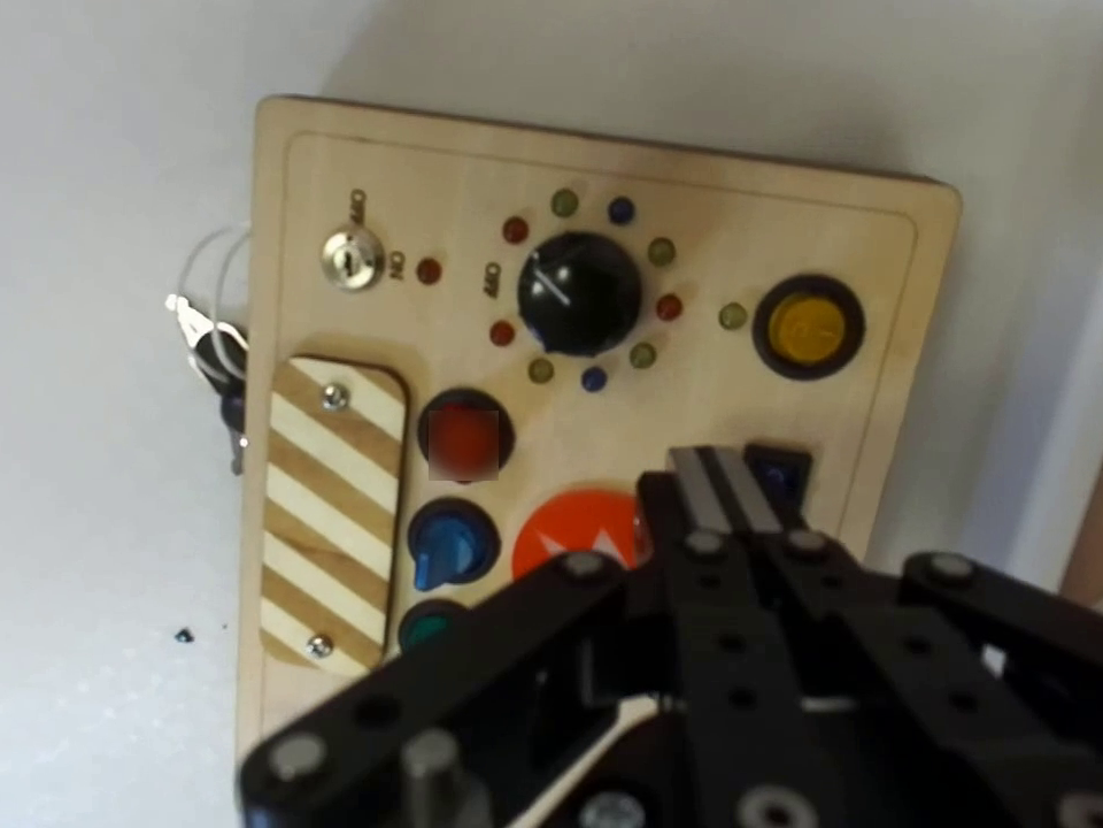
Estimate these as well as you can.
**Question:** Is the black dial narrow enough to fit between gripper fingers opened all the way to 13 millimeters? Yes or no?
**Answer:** No.

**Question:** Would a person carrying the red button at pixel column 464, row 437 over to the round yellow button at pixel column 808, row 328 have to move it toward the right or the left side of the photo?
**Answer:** Right.

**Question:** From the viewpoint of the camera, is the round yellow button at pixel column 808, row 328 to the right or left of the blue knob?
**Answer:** Right.

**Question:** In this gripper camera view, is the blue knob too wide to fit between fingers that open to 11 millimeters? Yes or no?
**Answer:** Yes.

